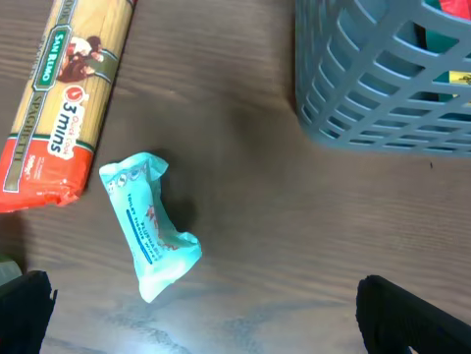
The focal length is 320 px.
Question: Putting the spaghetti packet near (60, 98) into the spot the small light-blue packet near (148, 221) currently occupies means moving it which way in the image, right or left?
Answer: right

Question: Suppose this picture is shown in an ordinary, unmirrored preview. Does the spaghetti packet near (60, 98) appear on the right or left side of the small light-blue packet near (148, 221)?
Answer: left

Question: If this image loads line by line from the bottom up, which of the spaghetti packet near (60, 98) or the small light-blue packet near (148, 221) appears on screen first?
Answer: the small light-blue packet

